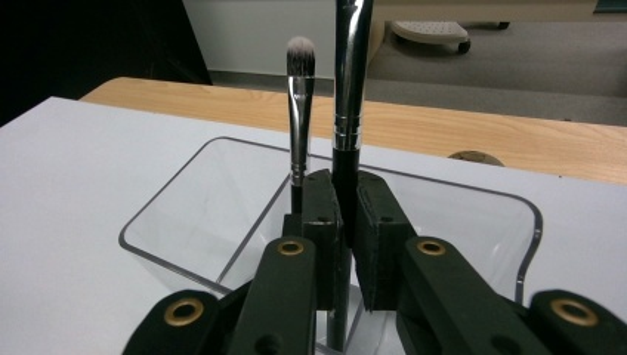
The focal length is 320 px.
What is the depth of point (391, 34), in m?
1.848
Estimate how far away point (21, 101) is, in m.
1.034
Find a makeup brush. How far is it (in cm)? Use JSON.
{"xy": [300, 55], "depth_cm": 11.1}
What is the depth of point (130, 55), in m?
1.295
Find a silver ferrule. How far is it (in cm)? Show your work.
Pixel: (299, 83)
Edges: (294, 184), (301, 77)
Span in the image = sqrt((301 - 294)**2 + (184 - 77)**2) = 107 px
True span ~ 3.8 cm
Distance = focal length * true span / span in the image = 320 * 3.8 / 107 = 11.4 cm
